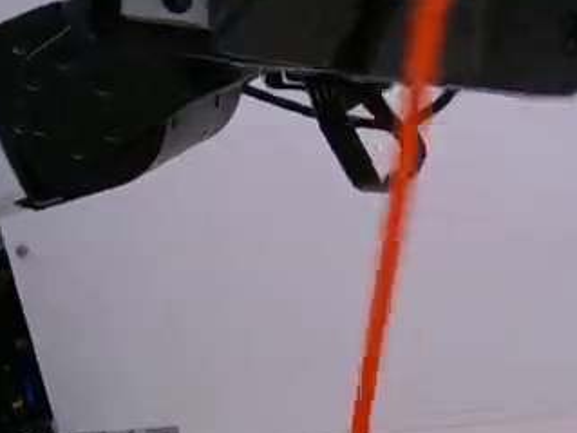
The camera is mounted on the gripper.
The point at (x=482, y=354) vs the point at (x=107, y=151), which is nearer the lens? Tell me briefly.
The point at (x=107, y=151) is closer to the camera.
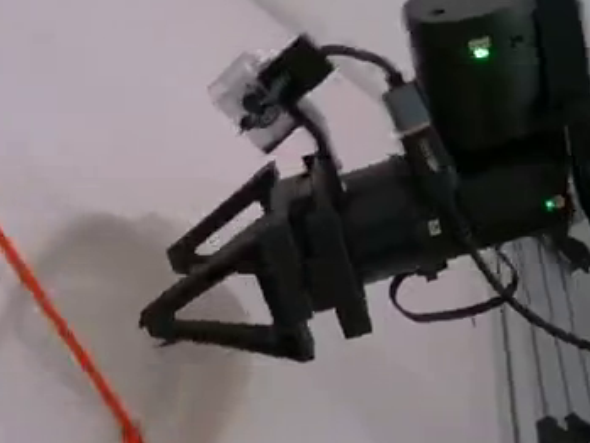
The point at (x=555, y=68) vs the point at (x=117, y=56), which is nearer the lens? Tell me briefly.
The point at (x=555, y=68) is closer to the camera.
